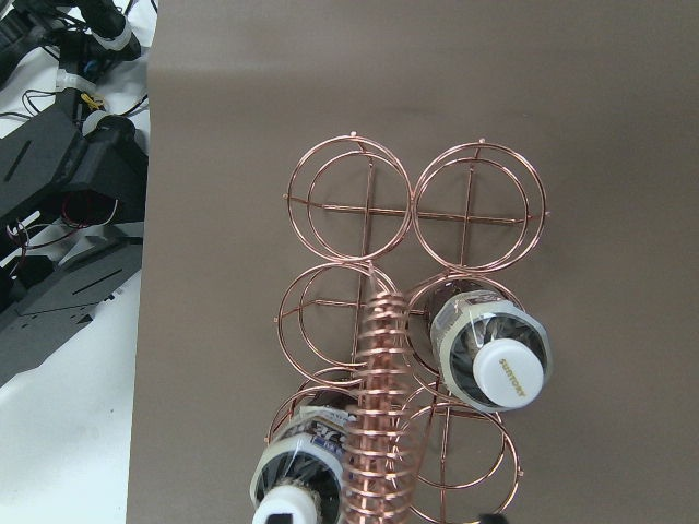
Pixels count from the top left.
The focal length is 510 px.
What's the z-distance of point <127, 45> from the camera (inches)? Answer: Around 22.3 inches.
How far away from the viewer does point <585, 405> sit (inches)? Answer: Somewhere near 17.2 inches.
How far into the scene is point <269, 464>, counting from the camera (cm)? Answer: 29.0 centimetres or so.
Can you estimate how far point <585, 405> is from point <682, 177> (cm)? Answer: Estimated: 20.8 centimetres.
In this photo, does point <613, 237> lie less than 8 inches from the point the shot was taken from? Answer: Nope
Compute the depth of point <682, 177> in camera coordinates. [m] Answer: Depth: 0.421 metres.
